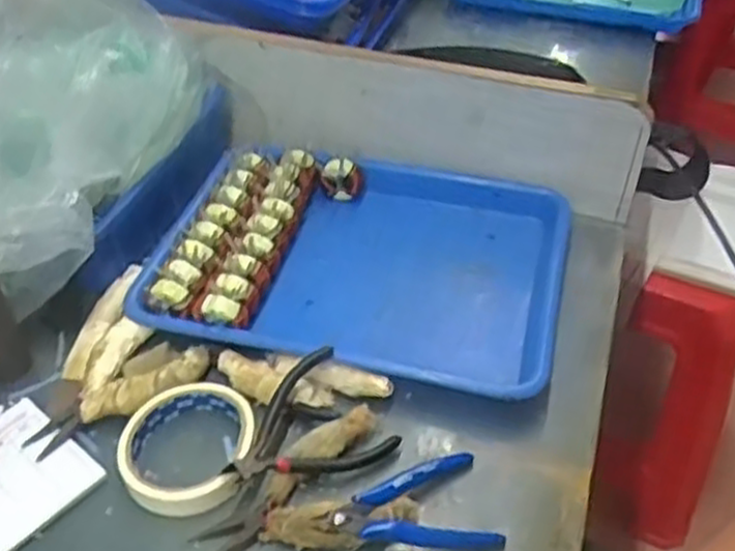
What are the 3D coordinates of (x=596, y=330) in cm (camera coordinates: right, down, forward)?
(19.0, 4.6, 65.3)

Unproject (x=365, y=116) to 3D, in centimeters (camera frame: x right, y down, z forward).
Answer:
(-0.1, -15.1, 74.9)

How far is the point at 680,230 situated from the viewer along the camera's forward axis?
1.066 meters

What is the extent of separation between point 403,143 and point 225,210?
0.193m

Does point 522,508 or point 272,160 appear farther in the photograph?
point 272,160

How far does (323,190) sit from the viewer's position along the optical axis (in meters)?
0.746

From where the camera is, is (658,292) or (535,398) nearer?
(535,398)

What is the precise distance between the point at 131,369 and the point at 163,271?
79 millimetres

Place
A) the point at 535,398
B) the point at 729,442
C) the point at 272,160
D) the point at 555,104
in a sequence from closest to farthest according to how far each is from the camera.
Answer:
the point at 535,398, the point at 555,104, the point at 272,160, the point at 729,442

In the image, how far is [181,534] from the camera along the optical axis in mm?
504

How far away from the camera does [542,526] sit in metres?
0.508

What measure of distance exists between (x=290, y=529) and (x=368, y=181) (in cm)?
36.0

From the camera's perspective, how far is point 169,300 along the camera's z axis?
614 millimetres

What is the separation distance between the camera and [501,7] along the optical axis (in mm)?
1044

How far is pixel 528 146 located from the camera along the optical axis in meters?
0.707

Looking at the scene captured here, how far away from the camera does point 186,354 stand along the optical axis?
1.921ft

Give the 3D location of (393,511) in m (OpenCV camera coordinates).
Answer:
(0.017, 0.149, 0.498)

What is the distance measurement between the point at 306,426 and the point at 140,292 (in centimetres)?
17.2

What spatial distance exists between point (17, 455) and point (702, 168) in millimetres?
637

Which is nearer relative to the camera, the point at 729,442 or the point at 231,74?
the point at 231,74

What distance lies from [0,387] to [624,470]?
3.454 ft

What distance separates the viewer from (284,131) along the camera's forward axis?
0.796 metres

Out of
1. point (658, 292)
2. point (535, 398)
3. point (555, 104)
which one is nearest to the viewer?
point (535, 398)
